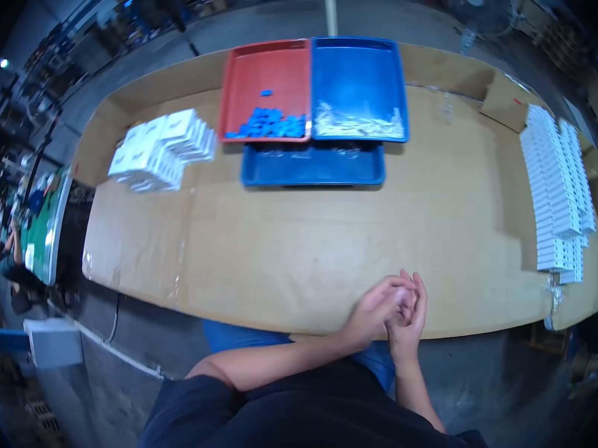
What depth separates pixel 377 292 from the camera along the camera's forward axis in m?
0.341

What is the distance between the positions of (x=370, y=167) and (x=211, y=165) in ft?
1.455

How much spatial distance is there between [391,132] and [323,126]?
0.169m

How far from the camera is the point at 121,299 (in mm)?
1318

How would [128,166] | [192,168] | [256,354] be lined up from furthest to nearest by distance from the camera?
[192,168]
[128,166]
[256,354]

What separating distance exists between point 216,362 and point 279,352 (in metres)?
0.122

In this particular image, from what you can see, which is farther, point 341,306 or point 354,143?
point 354,143

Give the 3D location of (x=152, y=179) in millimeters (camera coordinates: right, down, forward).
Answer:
(-419, -131, 556)

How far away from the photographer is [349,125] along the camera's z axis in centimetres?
52.5

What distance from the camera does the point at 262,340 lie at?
51.6 cm

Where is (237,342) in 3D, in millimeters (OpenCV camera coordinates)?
(-156, 305, 520)

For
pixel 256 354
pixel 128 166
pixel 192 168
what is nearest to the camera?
pixel 256 354

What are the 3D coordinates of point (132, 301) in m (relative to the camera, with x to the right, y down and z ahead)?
(-1.226, 0.565, 1.304)

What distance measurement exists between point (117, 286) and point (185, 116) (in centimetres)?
60.0

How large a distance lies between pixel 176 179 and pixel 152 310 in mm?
1190

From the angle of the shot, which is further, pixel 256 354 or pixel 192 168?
pixel 192 168

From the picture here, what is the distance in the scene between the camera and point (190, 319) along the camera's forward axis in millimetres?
1302

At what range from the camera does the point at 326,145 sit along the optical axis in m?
0.578

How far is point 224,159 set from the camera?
62.6 cm

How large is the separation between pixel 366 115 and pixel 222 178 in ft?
1.377

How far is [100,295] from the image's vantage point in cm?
135.1

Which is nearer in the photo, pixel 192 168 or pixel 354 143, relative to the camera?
pixel 354 143

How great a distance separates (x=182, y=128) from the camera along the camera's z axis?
509 millimetres
